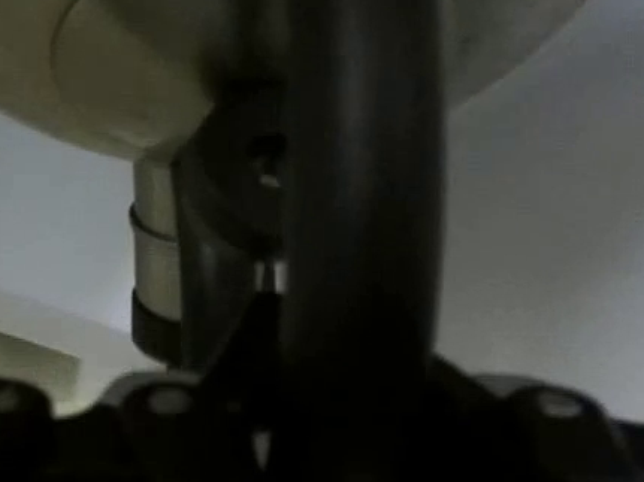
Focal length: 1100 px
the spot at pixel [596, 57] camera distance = 451 millimeters.
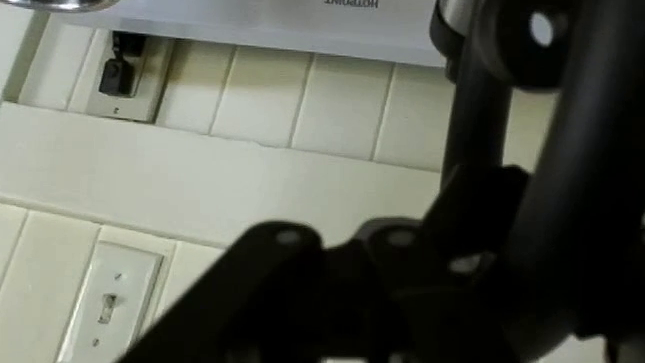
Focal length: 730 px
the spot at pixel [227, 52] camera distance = 725 millimeters.
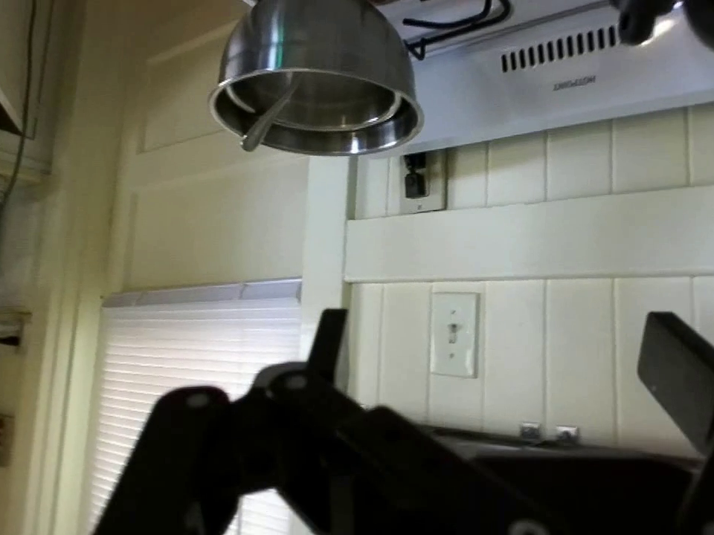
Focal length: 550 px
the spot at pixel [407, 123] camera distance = 578 millimeters.
